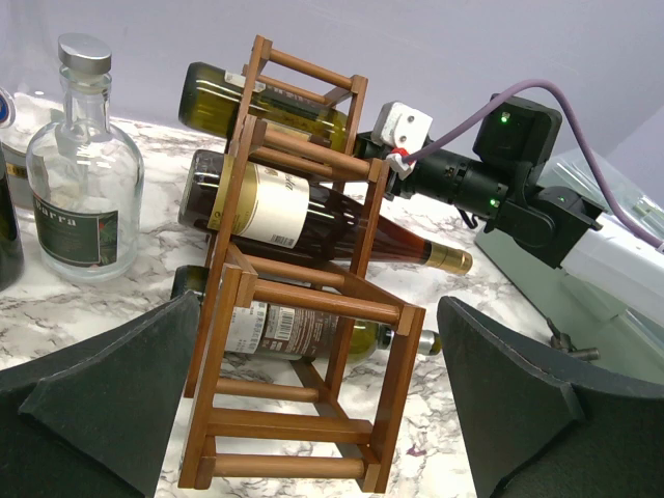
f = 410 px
> Reply with right or left: which side of the wine bottle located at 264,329 is the wine rack located at 365,443 on in the image?
Right.
> Down or up in the picture: which way must the wine bottle go to end up at the wine rack located at 365,443?
Down.
